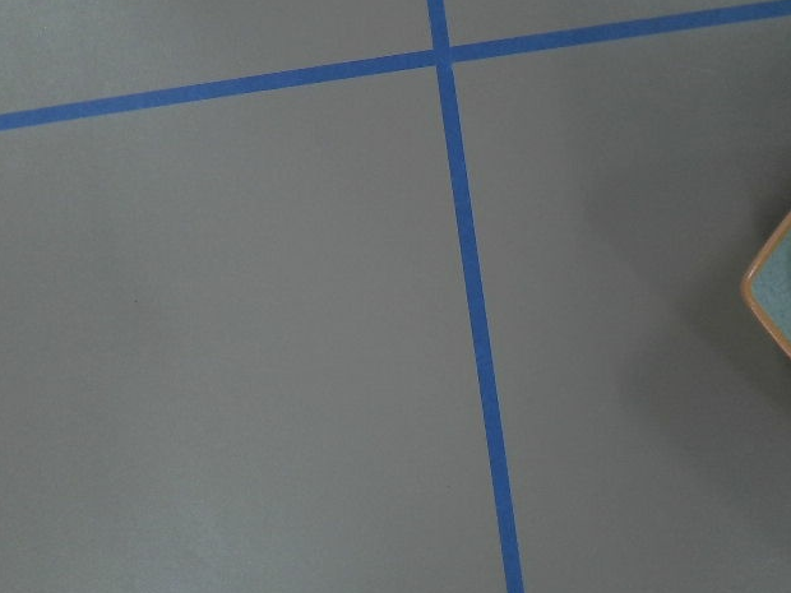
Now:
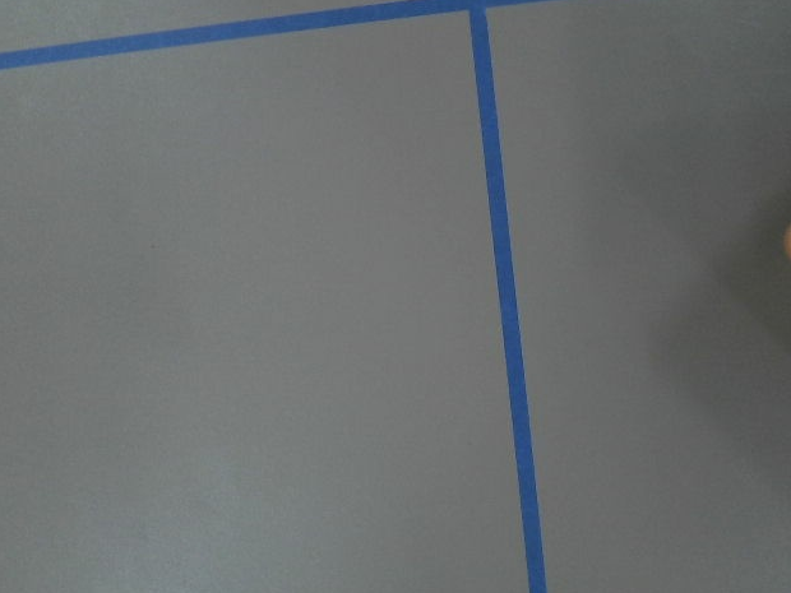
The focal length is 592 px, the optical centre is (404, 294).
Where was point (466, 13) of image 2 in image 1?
[433, 68]
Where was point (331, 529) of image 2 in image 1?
[315, 574]
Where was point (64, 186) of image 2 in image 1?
[48, 244]
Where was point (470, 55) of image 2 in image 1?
[438, 109]
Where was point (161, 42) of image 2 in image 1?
[140, 103]
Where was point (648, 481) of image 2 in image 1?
[625, 518]
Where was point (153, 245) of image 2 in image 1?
[136, 299]
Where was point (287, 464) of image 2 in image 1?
[271, 511]
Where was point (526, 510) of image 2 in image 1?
[506, 550]
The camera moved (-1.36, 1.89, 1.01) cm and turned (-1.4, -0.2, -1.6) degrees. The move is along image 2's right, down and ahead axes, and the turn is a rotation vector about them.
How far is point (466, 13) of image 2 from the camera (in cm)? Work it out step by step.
In image 1: (433, 68)
Lens distortion: small
With the camera's turn undone = (433, 68) rotated by (1.4, 0.2, 1.6) degrees = (442, 52)
Disparity in y = 52 - 13 = 39 px
Pixels from centre = 52 - 294 = -242 px
Depth = (focal length · move down - pixels from centre · move ahead) / disparity = (592 · 1.89 - (-242) · 1.01) / 39 = (1118.88 - (-244.42)) / 39 = 1363.3 / 39 = 35.0 cm
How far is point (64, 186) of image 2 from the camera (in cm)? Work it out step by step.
In image 1: (48, 244)
Lens distortion: small
With the camera's turn undone = (48, 244) rotated by (1.4, 0.2, 1.6) degrees = (52, 220)
Disparity in y = 220 - 186 = 34 px
Pixels from centre = 220 - 294 = -74 px
Depth = (focal length · move down - pixels from centre · move ahead) / disparity = (592 · 1.89 - (-74) · 1.01) / 34 = (1118.88 - (-74.74)) / 34 = 1193.62 / 34 = 35.1 cm
